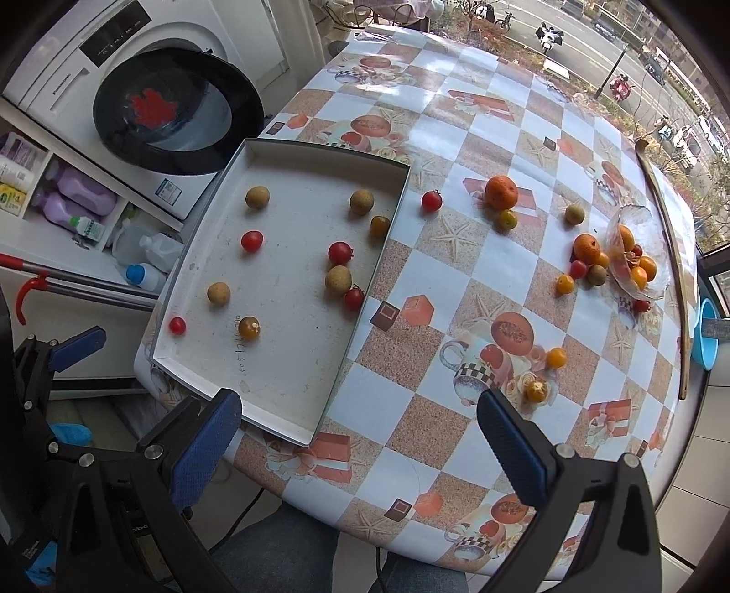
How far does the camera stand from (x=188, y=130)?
634 millimetres

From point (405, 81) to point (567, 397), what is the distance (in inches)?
18.70

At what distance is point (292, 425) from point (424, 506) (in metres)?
0.164

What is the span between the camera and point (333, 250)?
261mm

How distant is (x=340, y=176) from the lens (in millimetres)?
292

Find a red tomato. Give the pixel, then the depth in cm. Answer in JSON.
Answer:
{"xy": [431, 200], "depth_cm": 26.5}

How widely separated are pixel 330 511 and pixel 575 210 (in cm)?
44.0

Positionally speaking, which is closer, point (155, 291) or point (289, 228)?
point (289, 228)

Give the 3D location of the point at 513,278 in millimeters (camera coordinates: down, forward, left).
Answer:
(-36, 262, -164)

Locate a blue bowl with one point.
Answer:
(706, 355)

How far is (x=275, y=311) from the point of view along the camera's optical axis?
276 mm

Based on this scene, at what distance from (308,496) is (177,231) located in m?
1.090

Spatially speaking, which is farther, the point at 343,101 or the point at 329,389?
the point at 343,101

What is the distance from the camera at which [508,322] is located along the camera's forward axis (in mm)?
257

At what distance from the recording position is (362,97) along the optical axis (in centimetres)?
31.2

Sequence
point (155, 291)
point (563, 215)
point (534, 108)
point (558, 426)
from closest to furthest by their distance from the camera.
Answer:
point (558, 426) < point (563, 215) < point (534, 108) < point (155, 291)

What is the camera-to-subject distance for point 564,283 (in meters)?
0.240

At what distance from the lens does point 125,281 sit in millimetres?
615

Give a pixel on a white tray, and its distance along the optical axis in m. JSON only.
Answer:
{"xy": [283, 411], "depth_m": 0.264}

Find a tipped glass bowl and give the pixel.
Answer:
[639,256]

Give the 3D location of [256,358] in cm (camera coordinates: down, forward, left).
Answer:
(4.8, 27.2, 10.4)
